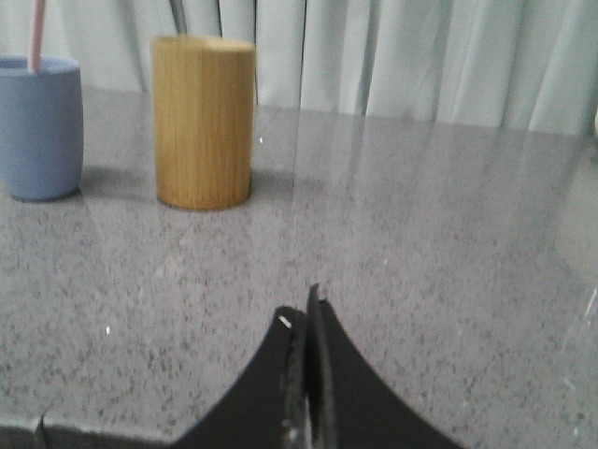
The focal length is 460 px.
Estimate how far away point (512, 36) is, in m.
0.66
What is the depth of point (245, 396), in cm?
7.5
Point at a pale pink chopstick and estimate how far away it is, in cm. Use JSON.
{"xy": [34, 61], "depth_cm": 32.3}
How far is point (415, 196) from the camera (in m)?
0.44
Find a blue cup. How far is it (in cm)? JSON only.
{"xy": [40, 103], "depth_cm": 33.5}
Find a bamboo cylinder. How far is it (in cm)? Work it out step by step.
Location: (204, 75)
Opposite edges: (154, 122), (252, 122)
Span in the image = 252 - 154 = 98 px
True span ≈ 7.7 cm
Distance = focal length * true span / span in the image = 460 * 7.7 / 98 = 36.1 cm
